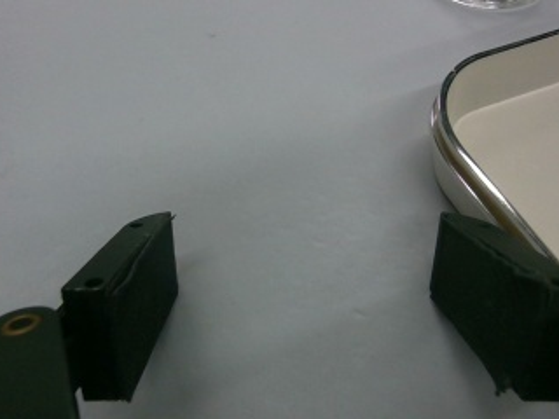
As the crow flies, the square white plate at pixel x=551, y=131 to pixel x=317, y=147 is 9 centimetres.
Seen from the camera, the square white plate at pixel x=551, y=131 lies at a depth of 14 centimetres.
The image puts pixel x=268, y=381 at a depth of 10 centimetres.
